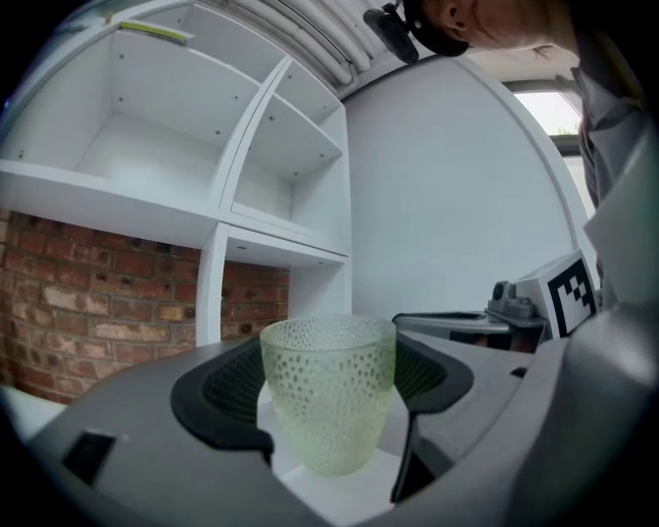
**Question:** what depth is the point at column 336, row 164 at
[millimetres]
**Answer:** 432 millimetres

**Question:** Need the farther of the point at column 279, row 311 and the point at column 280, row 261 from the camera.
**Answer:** The point at column 279, row 311

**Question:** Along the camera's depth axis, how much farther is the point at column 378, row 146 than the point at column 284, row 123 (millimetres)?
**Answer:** 435 millimetres

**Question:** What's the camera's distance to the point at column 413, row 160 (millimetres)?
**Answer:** 605 millimetres

